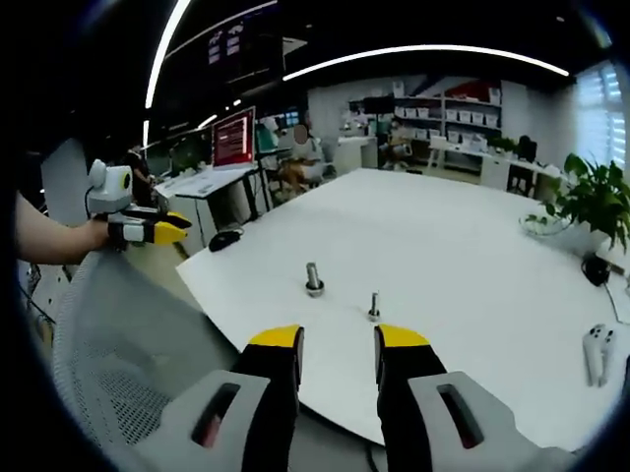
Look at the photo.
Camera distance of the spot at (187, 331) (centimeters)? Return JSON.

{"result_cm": 31.8}

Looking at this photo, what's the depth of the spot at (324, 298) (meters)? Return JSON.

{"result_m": 0.388}

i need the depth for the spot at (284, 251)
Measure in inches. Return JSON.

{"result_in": 21.6}

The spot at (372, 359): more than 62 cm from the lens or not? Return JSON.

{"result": false}

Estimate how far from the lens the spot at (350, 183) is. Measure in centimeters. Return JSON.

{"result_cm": 103.8}

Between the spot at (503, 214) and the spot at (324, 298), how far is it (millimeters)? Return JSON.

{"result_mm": 752}

